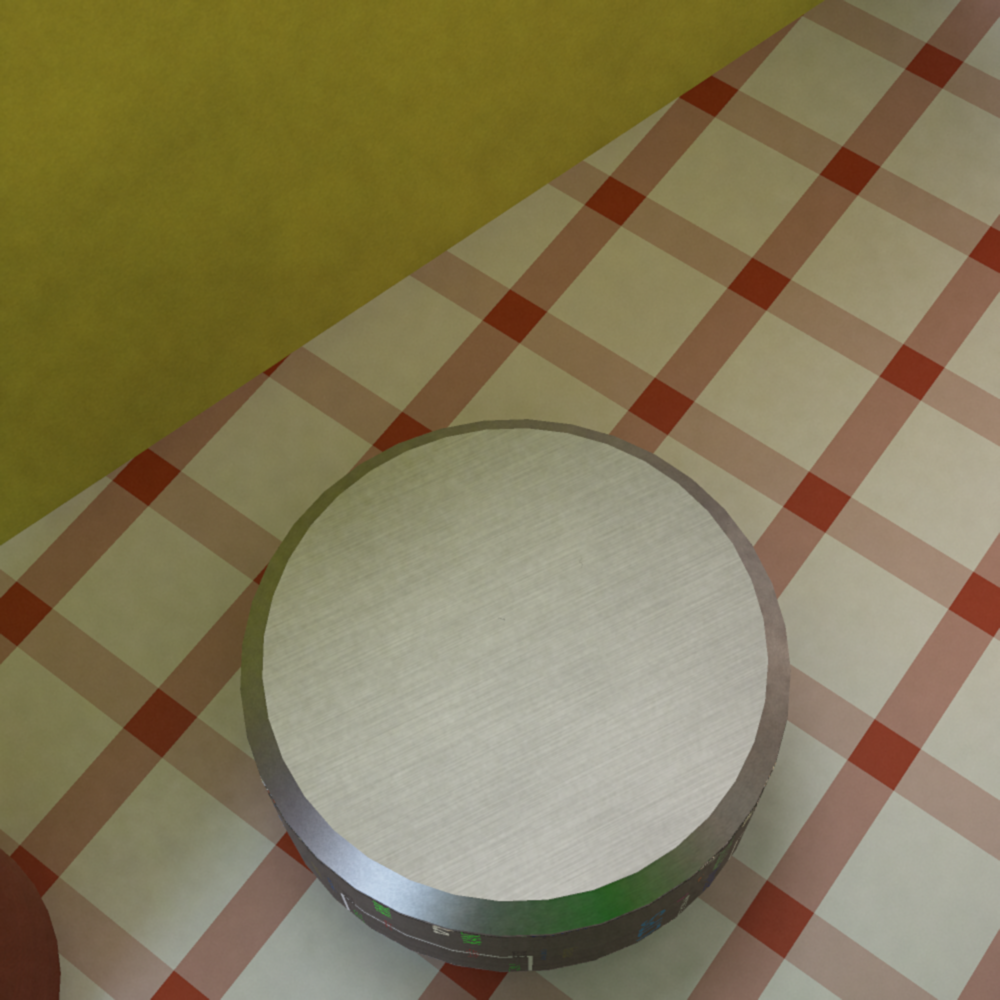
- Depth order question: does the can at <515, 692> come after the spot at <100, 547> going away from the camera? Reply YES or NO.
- NO
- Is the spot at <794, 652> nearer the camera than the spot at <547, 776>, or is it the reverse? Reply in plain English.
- Between the spot at <794, 652> and the spot at <547, 776>, the one more in the foreground is the spot at <547, 776>.
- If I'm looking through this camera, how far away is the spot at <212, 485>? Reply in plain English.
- The spot at <212, 485> is at a depth of 300 mm.
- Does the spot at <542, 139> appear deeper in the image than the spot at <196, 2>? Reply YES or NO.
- YES
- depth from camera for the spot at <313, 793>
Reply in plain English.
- The spot at <313, 793> lies at roughly 237 mm from the camera.
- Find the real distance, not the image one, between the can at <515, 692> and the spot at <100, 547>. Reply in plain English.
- The Euclidean distance from the can at <515, 692> to the spot at <100, 547> measures 93 mm.
